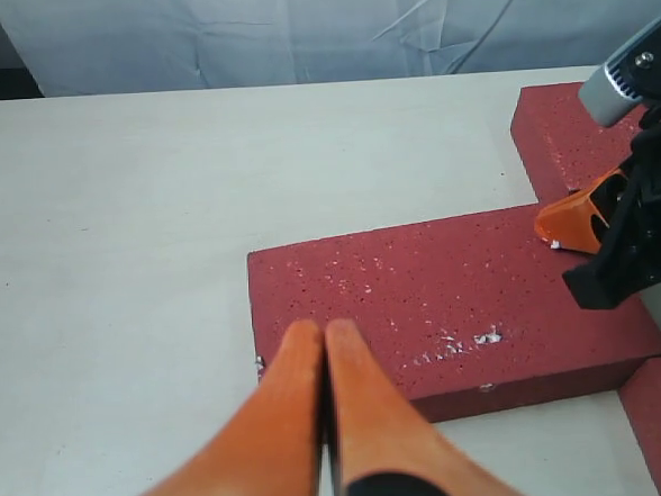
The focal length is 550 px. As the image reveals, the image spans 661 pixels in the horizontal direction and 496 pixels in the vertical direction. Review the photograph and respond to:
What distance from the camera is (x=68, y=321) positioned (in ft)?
1.344

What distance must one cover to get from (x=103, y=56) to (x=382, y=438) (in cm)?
62.5

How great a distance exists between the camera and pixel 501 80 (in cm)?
55.5

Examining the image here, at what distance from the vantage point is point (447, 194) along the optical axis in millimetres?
467

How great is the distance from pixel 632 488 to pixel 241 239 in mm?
307

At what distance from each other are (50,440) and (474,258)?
297mm

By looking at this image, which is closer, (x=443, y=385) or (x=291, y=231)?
(x=443, y=385)

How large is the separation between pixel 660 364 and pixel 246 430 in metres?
0.321

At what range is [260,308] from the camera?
0.348 meters

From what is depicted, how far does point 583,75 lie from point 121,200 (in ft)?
1.505

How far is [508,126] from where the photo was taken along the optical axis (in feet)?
1.689

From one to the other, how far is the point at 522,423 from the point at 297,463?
1.059 feet

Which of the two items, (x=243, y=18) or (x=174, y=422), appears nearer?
(x=174, y=422)

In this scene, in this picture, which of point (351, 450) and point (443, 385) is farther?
point (443, 385)

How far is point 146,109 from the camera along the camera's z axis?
54.8 cm

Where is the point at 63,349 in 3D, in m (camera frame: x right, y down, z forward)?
(-0.190, 0.071, 0.396)

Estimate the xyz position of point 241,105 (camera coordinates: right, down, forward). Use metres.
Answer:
(-0.090, -0.143, 0.547)

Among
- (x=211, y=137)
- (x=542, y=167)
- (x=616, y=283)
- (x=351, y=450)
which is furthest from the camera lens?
(x=211, y=137)

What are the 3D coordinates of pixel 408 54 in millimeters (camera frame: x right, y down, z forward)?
(86, -212, 600)

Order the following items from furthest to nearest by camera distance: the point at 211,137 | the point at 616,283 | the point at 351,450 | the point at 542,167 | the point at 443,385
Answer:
the point at 211,137
the point at 542,167
the point at 443,385
the point at 616,283
the point at 351,450

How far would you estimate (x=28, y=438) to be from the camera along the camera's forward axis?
361mm

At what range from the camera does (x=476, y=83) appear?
55.3 cm

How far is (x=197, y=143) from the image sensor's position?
0.516 metres
